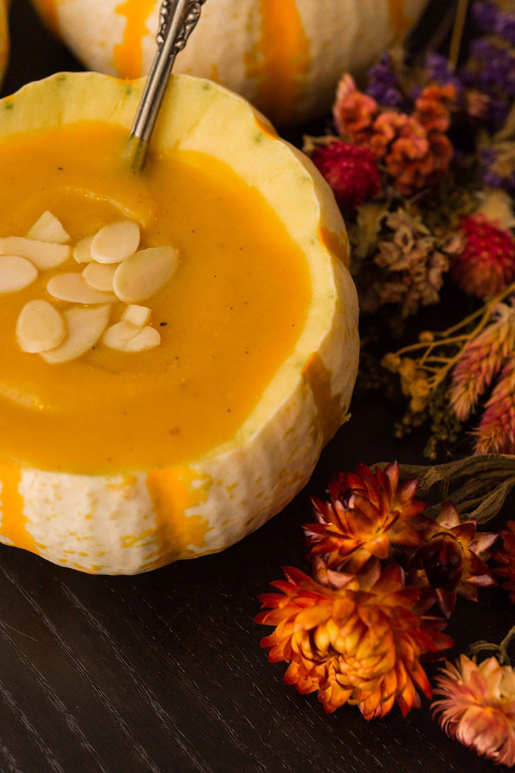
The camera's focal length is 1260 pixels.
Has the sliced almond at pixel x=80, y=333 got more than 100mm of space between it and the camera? yes
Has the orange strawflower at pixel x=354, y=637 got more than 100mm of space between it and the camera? yes
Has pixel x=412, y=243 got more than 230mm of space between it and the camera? yes
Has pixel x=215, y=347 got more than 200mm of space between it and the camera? yes
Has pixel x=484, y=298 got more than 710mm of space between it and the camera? no
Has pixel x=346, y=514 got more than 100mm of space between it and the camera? yes
